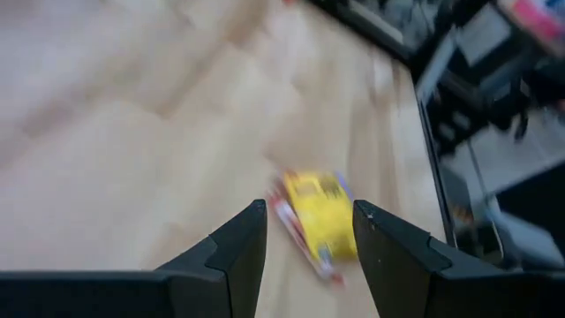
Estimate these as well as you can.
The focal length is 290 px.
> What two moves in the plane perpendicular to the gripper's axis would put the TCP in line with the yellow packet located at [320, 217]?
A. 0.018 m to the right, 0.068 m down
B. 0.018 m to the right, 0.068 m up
A. 0.018 m to the right, 0.068 m down
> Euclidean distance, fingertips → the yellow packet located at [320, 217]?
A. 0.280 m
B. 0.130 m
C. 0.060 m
B. 0.130 m
